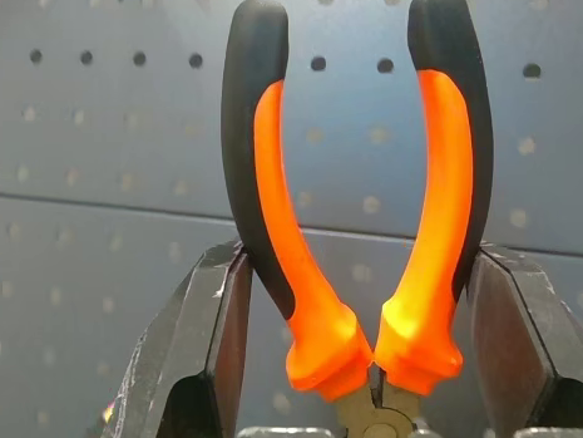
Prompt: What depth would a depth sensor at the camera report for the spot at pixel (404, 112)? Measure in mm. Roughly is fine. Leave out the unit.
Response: 177

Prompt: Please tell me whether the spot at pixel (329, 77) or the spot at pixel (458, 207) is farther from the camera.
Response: spot at pixel (329, 77)

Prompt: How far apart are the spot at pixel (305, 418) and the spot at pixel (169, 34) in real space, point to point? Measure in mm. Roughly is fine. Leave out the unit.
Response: 158

